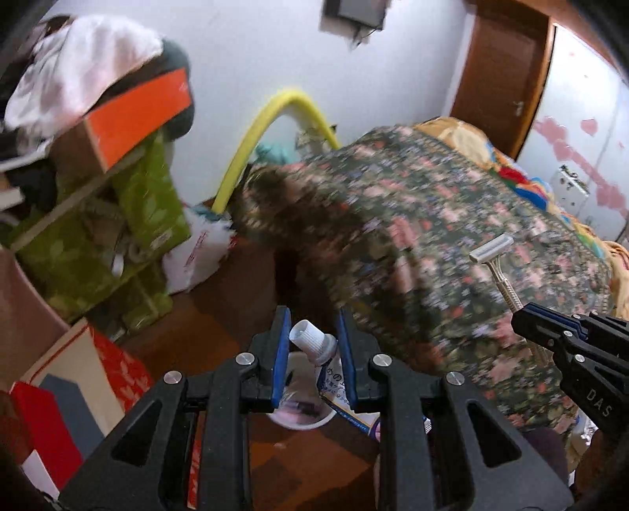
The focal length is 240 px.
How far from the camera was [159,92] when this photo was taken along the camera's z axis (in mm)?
284

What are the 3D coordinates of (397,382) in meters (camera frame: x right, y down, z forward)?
(0.026, 0.040, 0.065)

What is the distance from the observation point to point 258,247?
3.241 feet

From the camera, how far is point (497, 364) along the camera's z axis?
305 millimetres

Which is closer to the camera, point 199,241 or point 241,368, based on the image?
point 241,368

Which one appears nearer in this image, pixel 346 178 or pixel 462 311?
pixel 462 311

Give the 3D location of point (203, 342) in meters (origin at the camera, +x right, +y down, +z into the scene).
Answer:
(-0.361, 0.289, 0.687)

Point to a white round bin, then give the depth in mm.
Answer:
[303, 397], 579 mm

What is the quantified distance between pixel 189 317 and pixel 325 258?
57.6 cm

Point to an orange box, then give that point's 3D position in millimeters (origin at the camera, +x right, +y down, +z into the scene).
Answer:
[134,118], at (-278, -208, 248)

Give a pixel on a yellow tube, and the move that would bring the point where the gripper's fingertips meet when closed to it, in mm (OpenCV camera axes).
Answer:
(260, 120), offset (-242, -623, 808)

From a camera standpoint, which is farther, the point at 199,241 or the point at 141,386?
the point at 199,241

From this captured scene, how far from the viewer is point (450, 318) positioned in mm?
344

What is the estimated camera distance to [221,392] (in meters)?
0.061

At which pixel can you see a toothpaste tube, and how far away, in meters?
(315, 346), 0.120 meters

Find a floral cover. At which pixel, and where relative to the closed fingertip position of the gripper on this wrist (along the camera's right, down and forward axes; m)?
(452,256), offset (0.251, -0.030, 0.260)

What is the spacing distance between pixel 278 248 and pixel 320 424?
414mm

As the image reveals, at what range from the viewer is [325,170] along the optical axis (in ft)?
1.701

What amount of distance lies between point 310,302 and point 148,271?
55.1cm

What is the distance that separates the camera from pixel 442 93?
80.24 inches

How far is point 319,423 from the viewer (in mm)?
419

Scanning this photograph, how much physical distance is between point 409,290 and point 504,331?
20.1 cm
